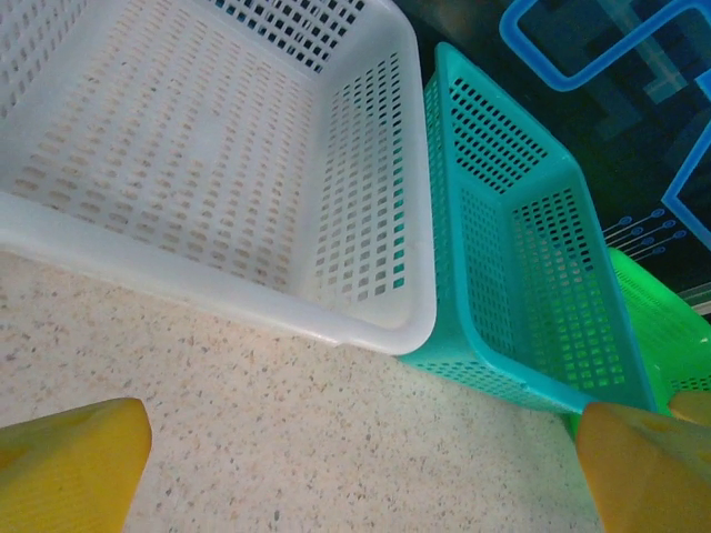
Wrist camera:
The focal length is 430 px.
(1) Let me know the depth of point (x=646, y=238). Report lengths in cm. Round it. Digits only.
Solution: 69
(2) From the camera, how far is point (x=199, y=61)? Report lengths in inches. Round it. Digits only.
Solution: 14
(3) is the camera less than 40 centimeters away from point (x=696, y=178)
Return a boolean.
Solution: false
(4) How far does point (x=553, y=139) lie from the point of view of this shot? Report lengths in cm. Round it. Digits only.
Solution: 53
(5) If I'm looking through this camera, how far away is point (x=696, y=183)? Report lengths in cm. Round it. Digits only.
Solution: 59
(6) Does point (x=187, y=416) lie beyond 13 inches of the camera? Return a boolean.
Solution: false
